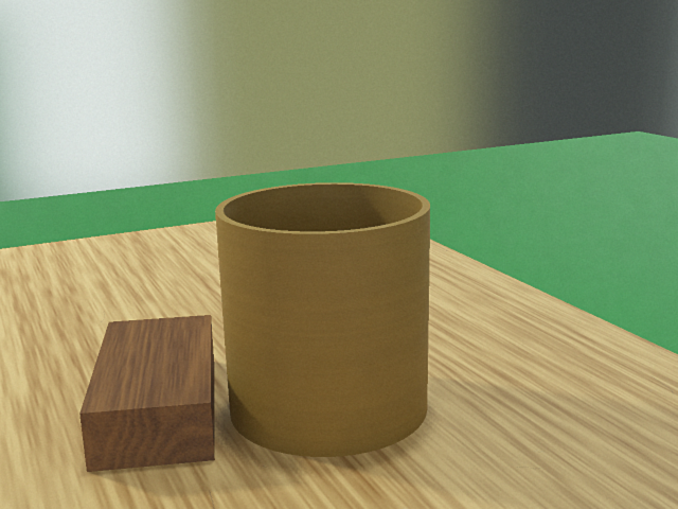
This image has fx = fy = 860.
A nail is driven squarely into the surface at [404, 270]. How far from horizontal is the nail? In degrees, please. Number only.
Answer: 0
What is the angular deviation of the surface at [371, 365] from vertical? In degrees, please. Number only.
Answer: 0
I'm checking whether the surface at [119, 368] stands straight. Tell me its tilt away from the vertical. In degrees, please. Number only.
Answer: 90
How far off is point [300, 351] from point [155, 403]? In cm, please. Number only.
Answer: 6.1
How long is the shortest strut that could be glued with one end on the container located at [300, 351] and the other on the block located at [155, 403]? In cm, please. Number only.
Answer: 0.7
